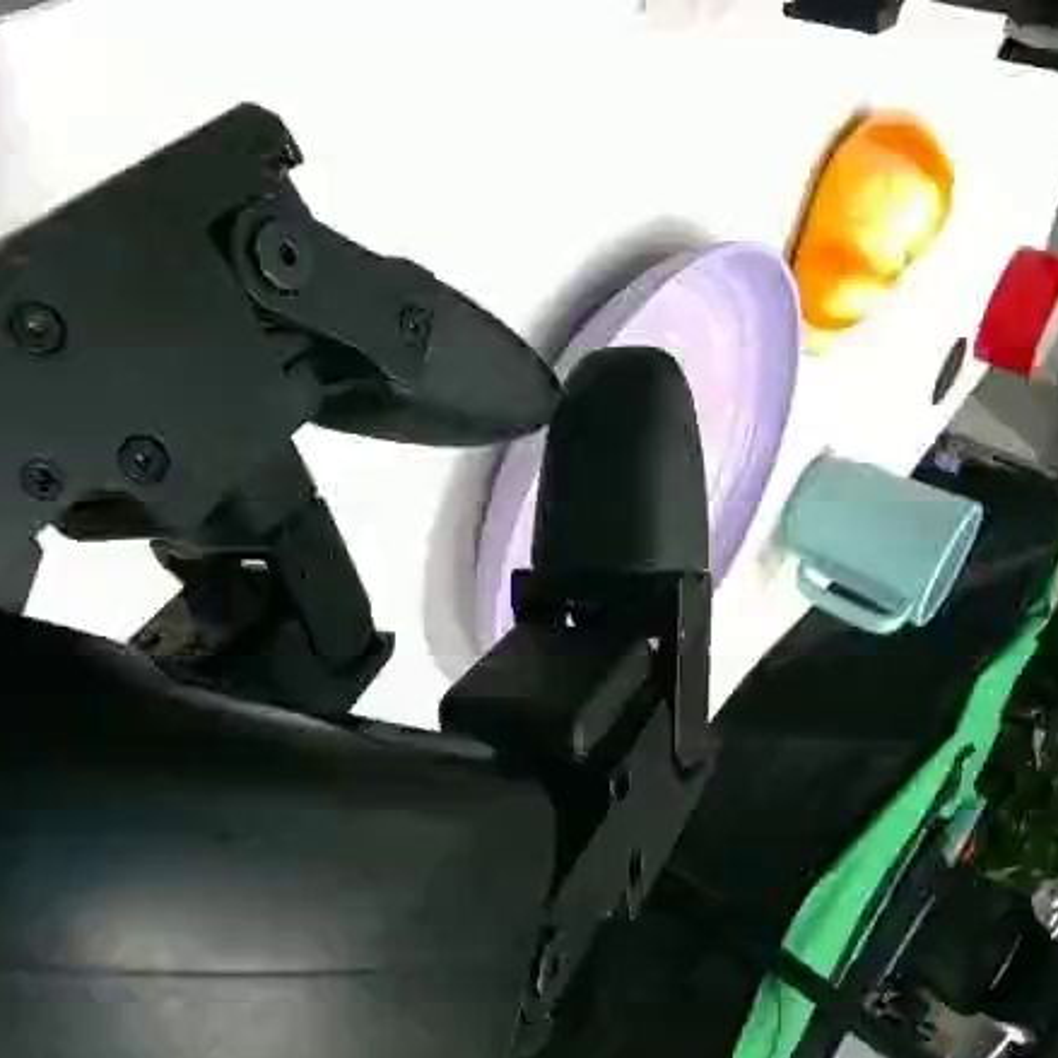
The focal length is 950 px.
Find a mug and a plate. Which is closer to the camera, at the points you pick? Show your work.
Mug: at (883, 543), depth ≈ 52.9 cm
Plate: at (726, 362), depth ≈ 39.2 cm
Compare the depths: 39.2 < 52.9
Closer to the camera: plate
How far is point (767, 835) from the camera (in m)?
0.890
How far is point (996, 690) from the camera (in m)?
1.134
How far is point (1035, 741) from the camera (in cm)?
407.6
